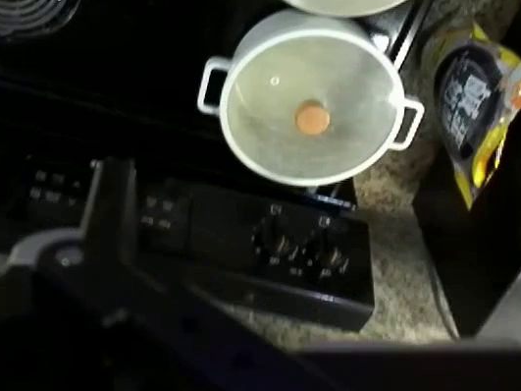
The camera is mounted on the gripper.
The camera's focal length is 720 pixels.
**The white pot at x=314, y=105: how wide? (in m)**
About 0.221 m.

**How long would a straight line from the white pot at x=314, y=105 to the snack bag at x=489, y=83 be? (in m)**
Around 0.210 m, point to point.

